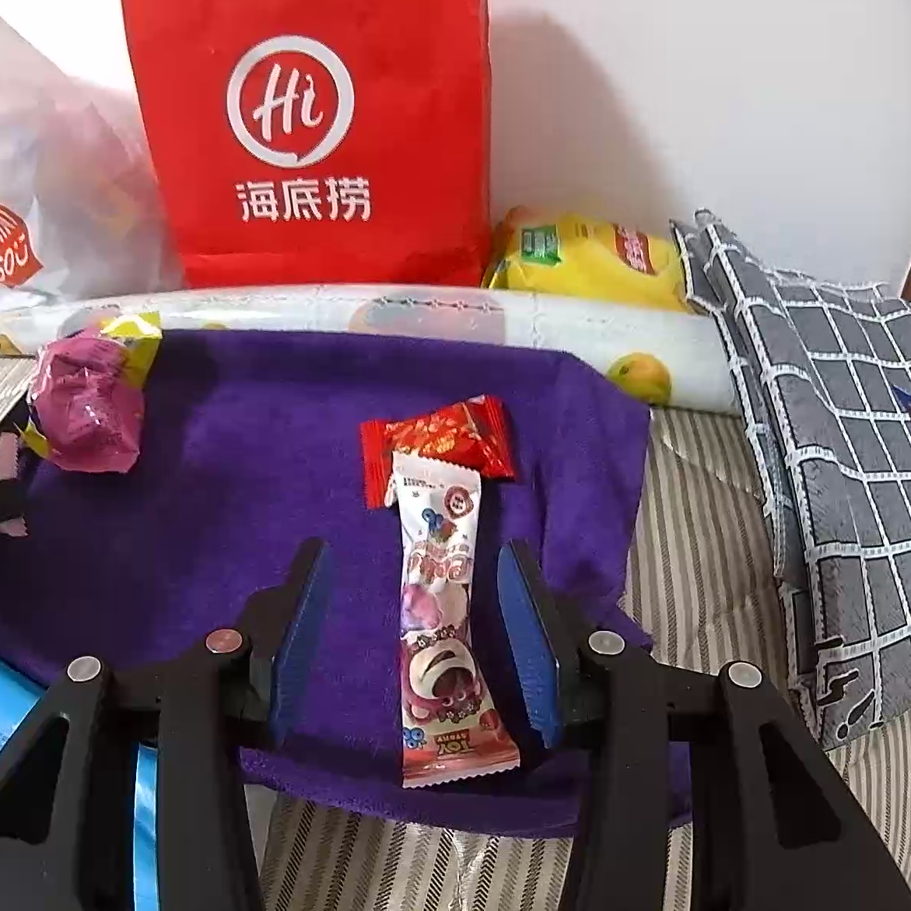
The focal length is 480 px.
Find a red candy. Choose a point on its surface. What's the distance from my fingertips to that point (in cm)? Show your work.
Where the fingertips would meet: at (419, 561), depth ~ 12.9 cm
Red candy: at (467, 435), depth ~ 19.9 cm
Ahead = object depth - fingertip depth = 19.9 - 12.9 = 7.0 cm
Right of the fingertips ~ 2.1 cm
Down from the fingertips ~ -3.4 cm
Distance = sqrt(ahead**2 + right**2 + down**2) = sqrt(7.0**2 + 2.1**2 + (-3.4)**2) = 8.1 cm
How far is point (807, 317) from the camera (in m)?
0.225
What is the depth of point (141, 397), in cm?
24.1
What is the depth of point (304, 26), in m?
0.184
